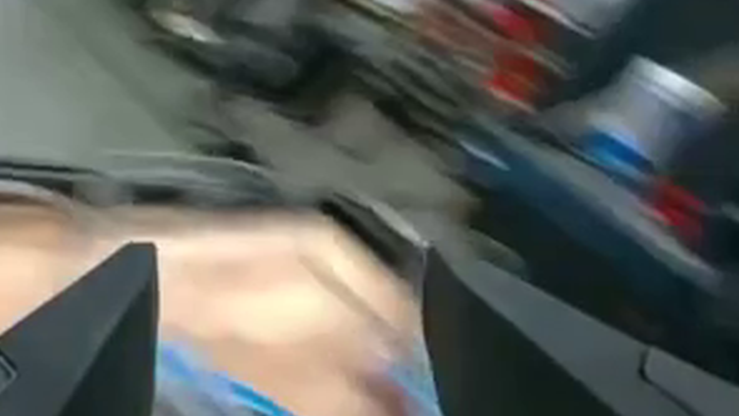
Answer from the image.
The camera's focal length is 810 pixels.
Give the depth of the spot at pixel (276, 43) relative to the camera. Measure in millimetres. Around 3411 mm.
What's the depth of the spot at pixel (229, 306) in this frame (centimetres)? Around 49.9 cm.
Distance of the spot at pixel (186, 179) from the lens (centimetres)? Around 62.8 cm.
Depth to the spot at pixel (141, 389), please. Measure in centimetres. Around 9.1 cm.
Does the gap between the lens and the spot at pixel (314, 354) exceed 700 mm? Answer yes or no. No.
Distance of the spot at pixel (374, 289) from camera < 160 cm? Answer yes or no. Yes.
